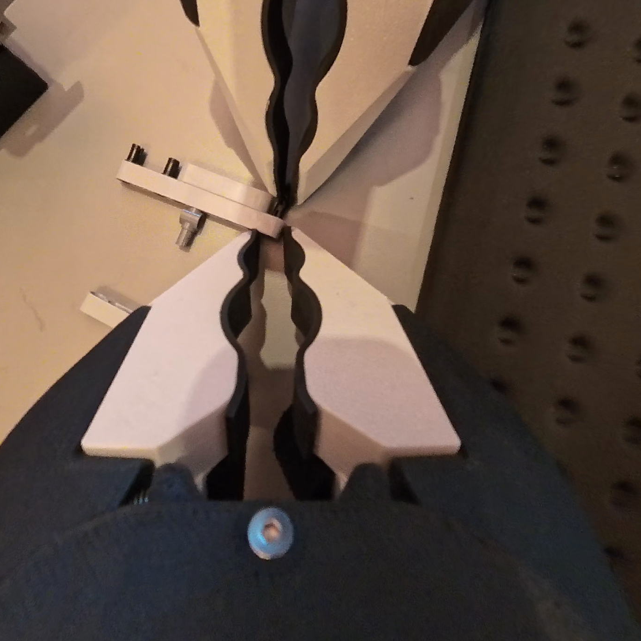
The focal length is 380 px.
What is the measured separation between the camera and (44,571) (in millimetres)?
46

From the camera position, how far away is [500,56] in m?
0.138

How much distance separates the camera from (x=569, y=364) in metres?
0.143

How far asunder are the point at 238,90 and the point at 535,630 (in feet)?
0.409

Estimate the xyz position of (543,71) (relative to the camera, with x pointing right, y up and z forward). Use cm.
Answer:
(7.8, 9.1, 13.4)

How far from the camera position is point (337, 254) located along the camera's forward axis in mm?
153

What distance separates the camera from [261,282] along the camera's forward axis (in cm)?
15.1

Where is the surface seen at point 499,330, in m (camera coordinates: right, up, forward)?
(0.060, -0.001, 0.140)

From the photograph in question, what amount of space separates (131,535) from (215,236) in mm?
118

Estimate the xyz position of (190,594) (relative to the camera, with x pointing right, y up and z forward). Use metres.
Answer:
(-0.016, -0.031, 0.047)

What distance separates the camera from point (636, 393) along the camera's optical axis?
0.480 ft

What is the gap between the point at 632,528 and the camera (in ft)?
0.491

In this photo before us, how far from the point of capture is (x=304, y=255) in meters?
0.113

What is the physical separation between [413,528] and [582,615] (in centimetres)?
2.1

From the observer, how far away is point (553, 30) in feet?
0.436

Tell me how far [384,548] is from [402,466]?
0.015 m
